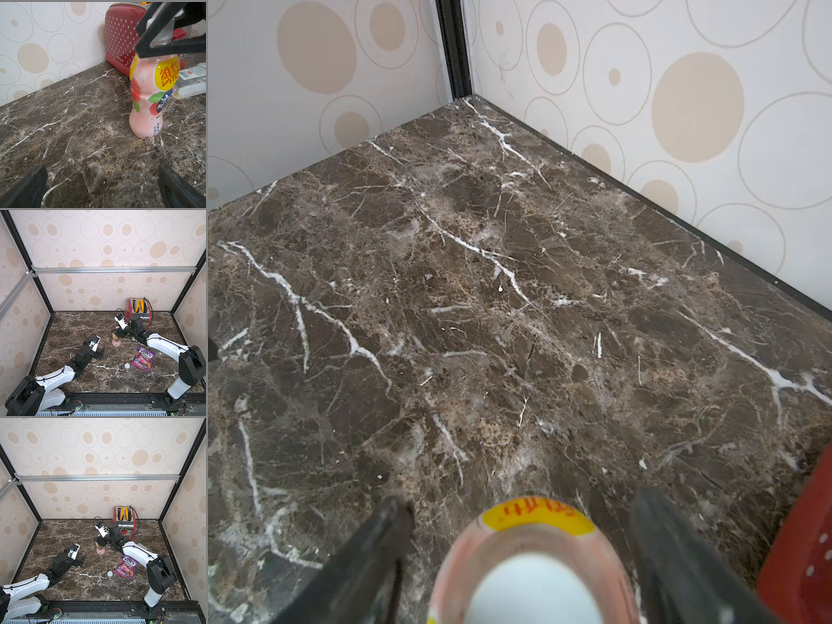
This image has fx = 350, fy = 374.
* **the white cap seen at <533, 589> from gripper fingertips:** 2.5 cm
